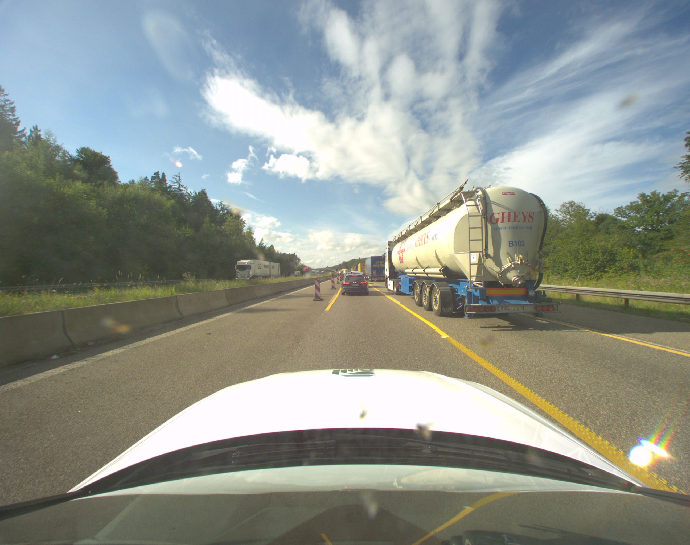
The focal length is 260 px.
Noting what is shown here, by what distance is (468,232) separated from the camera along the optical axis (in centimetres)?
670

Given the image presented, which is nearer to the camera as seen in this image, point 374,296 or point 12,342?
point 12,342

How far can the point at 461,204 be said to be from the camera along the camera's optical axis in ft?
23.9

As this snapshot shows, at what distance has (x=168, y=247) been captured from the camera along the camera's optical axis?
3518cm

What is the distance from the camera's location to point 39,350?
16.2 feet

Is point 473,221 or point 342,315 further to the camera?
point 342,315

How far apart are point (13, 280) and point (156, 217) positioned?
620 inches

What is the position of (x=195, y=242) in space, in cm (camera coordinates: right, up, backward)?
(-2897, 533, -4856)

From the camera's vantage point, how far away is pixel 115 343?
19.1 ft

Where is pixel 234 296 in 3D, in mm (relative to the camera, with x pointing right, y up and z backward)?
(-5986, -1333, -13419)

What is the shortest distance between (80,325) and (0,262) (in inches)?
1014

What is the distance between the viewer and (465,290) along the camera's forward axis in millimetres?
7758

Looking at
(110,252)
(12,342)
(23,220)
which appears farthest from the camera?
(110,252)

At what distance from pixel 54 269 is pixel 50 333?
1086 inches

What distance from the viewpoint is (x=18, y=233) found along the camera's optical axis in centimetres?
2155

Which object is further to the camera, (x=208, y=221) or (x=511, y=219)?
(x=208, y=221)

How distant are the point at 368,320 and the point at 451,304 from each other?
2.65 meters

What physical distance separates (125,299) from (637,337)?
42.9 ft

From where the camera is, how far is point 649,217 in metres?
64.3

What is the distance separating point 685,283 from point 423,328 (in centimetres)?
1348

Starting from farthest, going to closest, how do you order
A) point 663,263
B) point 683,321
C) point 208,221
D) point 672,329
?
1. point 208,221
2. point 663,263
3. point 683,321
4. point 672,329

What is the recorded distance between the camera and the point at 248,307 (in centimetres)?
1187

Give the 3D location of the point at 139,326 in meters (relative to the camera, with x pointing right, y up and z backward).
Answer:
(-5.89, -1.54, -7.21)
